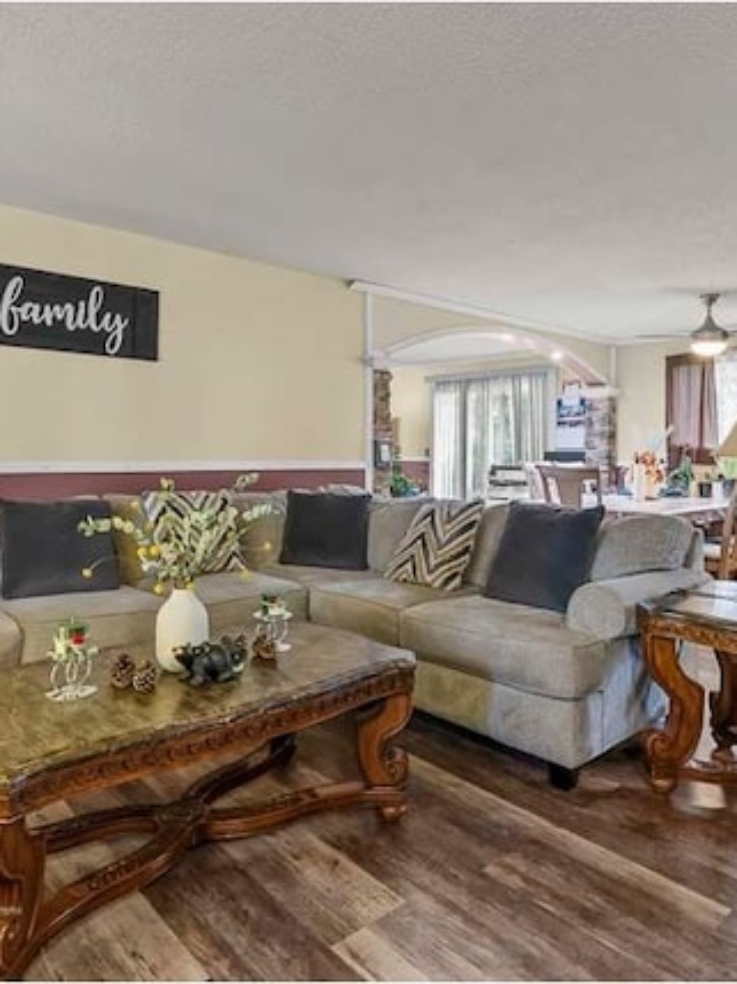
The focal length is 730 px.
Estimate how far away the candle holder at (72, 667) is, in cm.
197.5
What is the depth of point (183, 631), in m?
2.15
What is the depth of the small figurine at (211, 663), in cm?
205.1
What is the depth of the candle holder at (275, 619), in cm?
236.7
